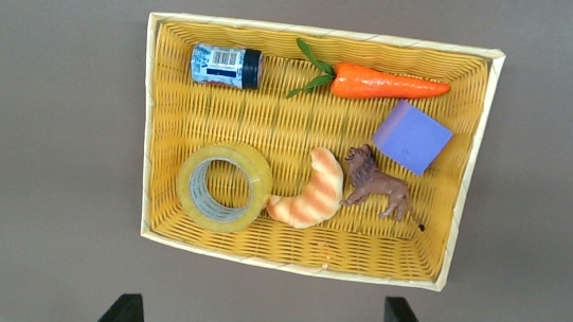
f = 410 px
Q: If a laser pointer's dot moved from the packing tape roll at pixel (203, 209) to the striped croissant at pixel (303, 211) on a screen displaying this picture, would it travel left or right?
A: right
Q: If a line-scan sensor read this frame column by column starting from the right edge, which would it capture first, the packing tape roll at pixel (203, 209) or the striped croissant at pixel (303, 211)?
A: the striped croissant
